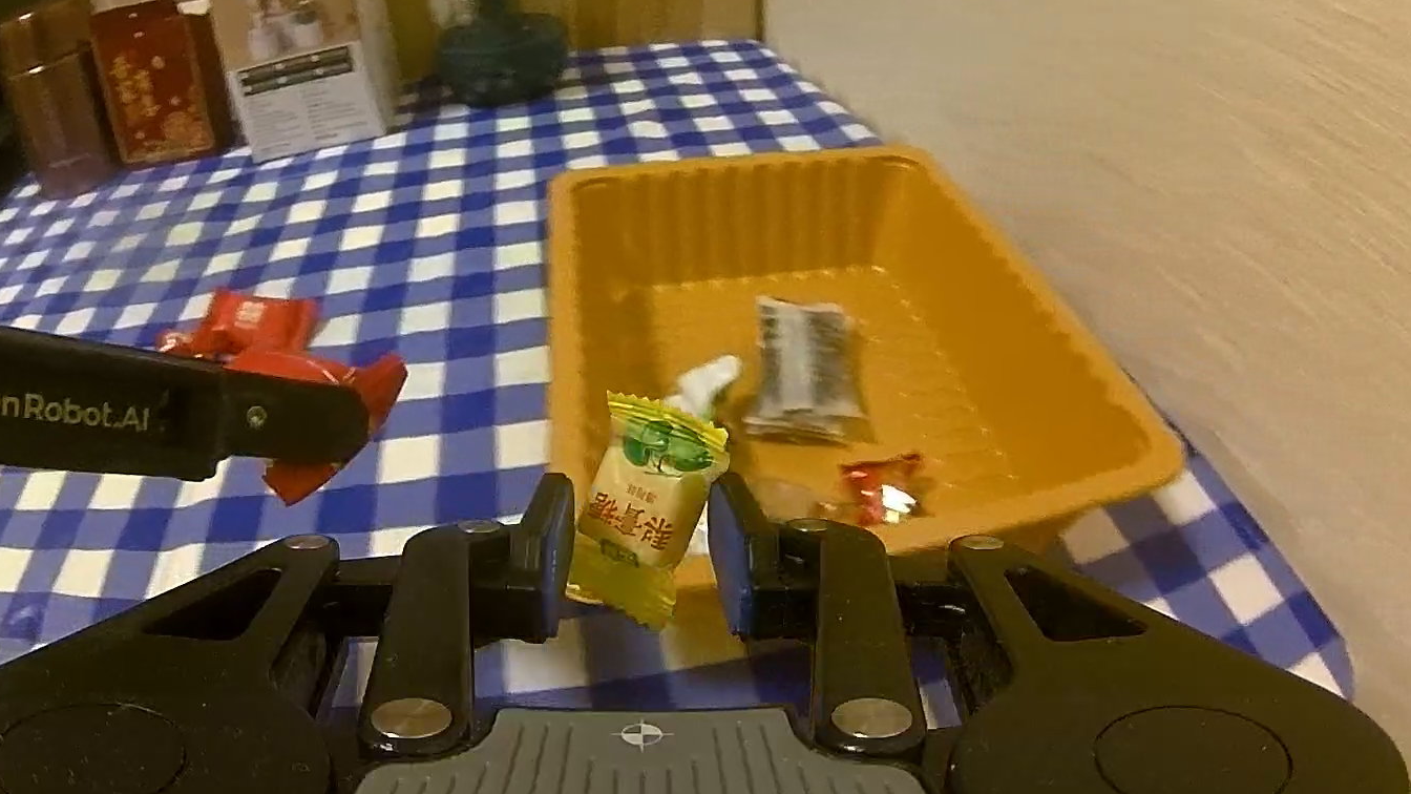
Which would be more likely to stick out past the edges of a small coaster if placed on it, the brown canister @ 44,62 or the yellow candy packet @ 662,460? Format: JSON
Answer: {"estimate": "the brown canister"}
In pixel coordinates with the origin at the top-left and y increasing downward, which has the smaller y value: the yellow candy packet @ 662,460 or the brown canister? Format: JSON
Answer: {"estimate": "the brown canister"}
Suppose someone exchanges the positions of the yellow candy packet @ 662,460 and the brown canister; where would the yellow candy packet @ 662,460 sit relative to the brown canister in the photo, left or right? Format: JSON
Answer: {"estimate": "left"}
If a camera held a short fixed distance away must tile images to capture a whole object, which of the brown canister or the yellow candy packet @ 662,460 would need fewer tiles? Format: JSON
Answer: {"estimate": "the yellow candy packet"}
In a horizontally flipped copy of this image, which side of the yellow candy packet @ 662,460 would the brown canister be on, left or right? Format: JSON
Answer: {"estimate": "right"}
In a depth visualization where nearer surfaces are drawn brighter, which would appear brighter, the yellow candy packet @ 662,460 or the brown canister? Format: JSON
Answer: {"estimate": "the yellow candy packet"}
